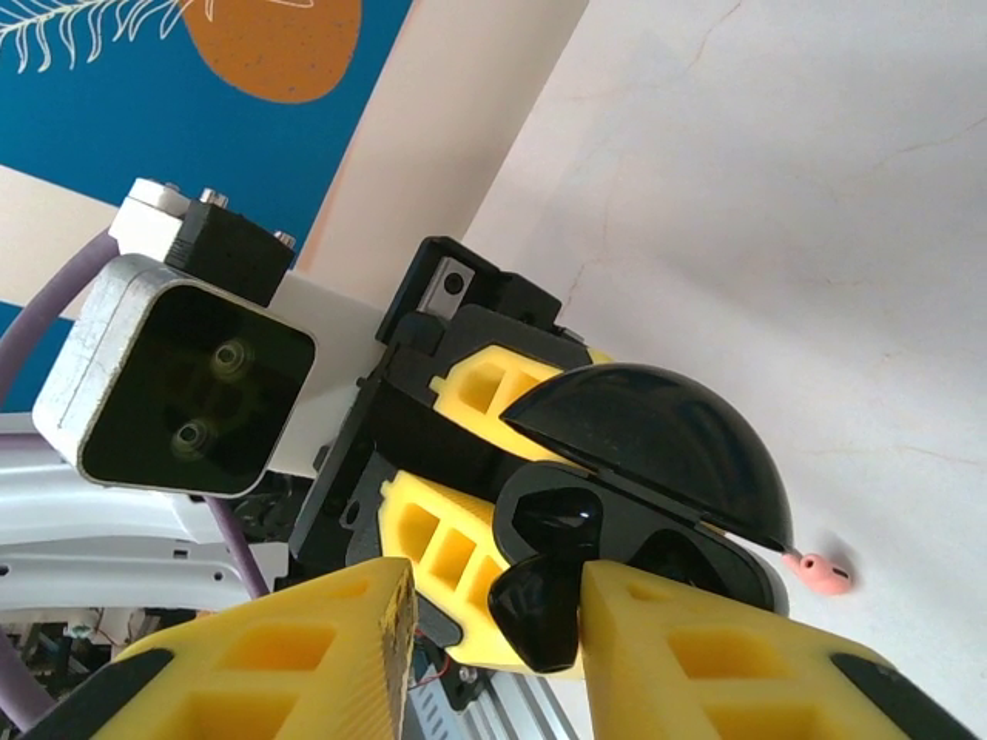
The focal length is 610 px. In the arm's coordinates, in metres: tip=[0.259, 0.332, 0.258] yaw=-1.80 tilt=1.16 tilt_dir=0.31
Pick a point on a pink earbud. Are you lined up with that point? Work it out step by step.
Pink earbud: pixel (827, 578)
Going straight down, the gripper lands at: (499, 586)
Error right in the image ≈ -0.046 m, ignoring height (the point only appears right of the landing spot because of the viewpoint)
Error up in the image ≈ 0.022 m
Image right, in the arm's axes = (cos(yaw), sin(yaw)) = (cos(-1.80), sin(-1.80)) = (-0.227, -0.974)
Image up, in the arm's axes = (-sin(yaw), cos(yaw)) = (0.974, -0.227)
Move = error right · image right + error up · image up = -0.046 · (-0.227, -0.974) + 0.022 · (0.974, -0.227) = (0.032, 0.040) m
Target = tip + move = (0.259, 0.332) + (0.032, 0.040) = (0.291, 0.372) m
Length of the move = √(0.032² + 0.040²) = 0.051 m
Lined up (within 0.02 m)? 0.051 ≥ 0.02, so no
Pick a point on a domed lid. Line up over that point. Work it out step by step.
Domed lid: pixel (642, 423)
Going straight down, the gripper lands at: (499, 586)
Error right in the image ≈ 0.025 m
Error up in the image ≈ 0.021 m
Image right, in the arm's axes = (cos(yaw), sin(yaw)) = (cos(-1.80), sin(-1.80)) = (-0.227, -0.974)
Image up, in the arm's axes = (-sin(yaw), cos(yaw)) = (0.974, -0.227)
Move = error right · image right + error up · image up = 0.025 · (-0.227, -0.974) + 0.021 · (0.974, -0.227) = (0.015, -0.029) m
Target = tip + move = (0.259, 0.332) + (0.015, -0.029) = (0.274, 0.303) m
Length of the move = √(0.015² + (-0.029)²) = 0.033 m
Already lined up (within 0.02 m)? 0.033 ≥ 0.02, so no
